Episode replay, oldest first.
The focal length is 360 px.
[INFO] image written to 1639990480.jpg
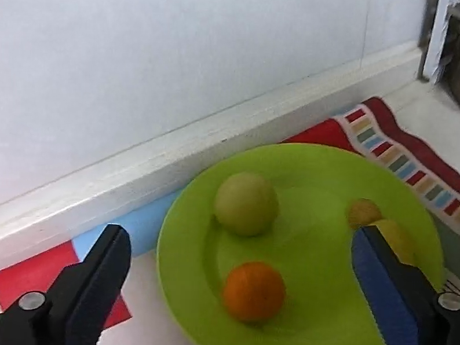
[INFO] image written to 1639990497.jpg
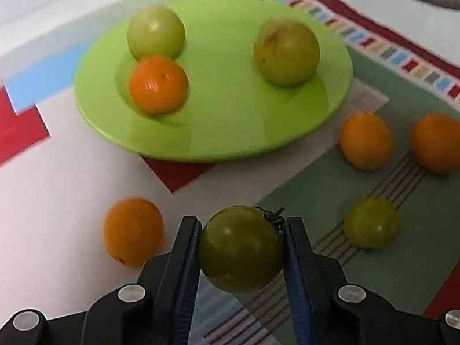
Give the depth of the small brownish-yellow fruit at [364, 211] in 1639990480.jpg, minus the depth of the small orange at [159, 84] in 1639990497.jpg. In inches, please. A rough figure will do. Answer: 2
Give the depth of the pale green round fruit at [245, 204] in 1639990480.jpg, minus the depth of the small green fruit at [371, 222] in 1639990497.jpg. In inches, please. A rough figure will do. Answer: 4
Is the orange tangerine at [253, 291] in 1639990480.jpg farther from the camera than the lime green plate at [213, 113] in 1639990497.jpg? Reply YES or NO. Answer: NO.
